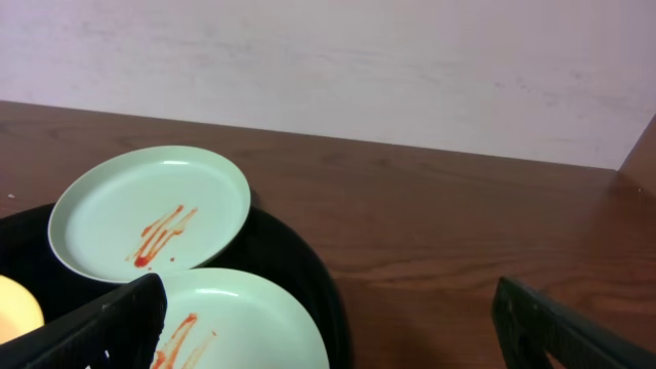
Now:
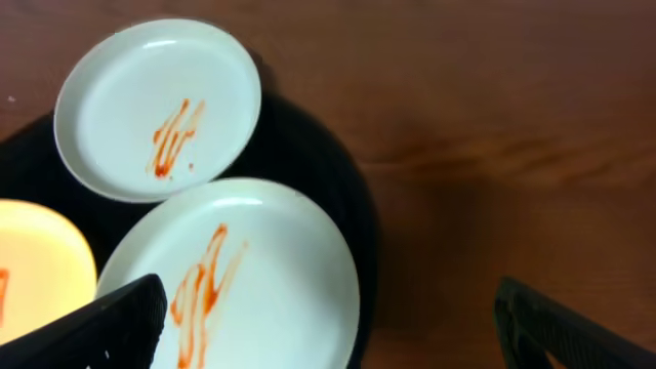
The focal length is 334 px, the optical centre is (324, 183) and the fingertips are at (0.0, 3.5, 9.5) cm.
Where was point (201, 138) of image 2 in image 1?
[187, 237]
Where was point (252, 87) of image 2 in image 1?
[242, 201]
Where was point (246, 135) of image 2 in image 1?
[230, 236]
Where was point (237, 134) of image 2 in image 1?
[221, 236]
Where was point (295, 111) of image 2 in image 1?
[276, 224]
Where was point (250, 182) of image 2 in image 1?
[231, 273]
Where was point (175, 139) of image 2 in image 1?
[163, 236]
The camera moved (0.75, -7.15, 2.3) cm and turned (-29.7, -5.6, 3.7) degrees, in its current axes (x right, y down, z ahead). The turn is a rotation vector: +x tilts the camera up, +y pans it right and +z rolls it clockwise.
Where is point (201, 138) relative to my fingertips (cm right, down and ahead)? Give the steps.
Match in image 1: (187, 237)
Lens distortion: small
Without the rotation = (187, 237) rotated by (29.7, 5.6, -3.7) degrees = (217, 67)
Shift in y = 67 - 138 = -71 px
Pixels from centre = 67 - 183 = -116 px
Depth = (focal length × move down - pixels from centre × move ahead) / shift = (334 × (-7.15) - (-116) × 2.3) / (-71) = (-2388.1 - (-266.8)) / (-71) = -2121.3 / (-71) = 29.9 cm
Right of the camera = (x - centre x) × depth / focal length = (201 - 324) × 29.9 / 334 = -11.0 cm
Down from the camera = (y - centre y) × depth / focal length = (138 - 183) × 29.9 / 334 = -4.0 cm
From the fingertips = (right, down, depth) - fingertips = (-11.0, -4.0, 29.9) - (0.0, 3.5, 9.5) = (-11.0, -7.5, 20.4) cm
Is that point where the fingertips would close? no
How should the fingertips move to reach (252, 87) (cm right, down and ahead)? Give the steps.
Match in image 1: (242, 201)
Lens distortion: small
Without the rotation = (242, 201) rotated by (29.7, 5.6, -3.7) degrees = (265, 22)
Shift in y = 22 - 87 = -65 px
Pixels from centre = 22 - 183 = -161 px
Depth = (focal length × move down - pixels from centre × move ahead) / shift = (334 × (-7.15) - (-161) × 2.3) / (-65) = (-2388.1 - (-370.3)) / (-65) = -2017.8 / (-65) = 31.0 cm
Right of the camera = (x - centre x) × depth / focal length = (252 - 324) × 31.0 / 334 = -6.7 cm
Down from the camera = (y - centre y) × depth / focal length = (87 - 183) × 31.0 / 334 = -8.9 cm
From the fingertips = (right, down, depth) - fingertips = (-6.7, -8.9, 31.0) - (0.0, 3.5, 9.5) = (-6.7, -12.4, 21.5) cm
Is that point where the fingertips would close? no
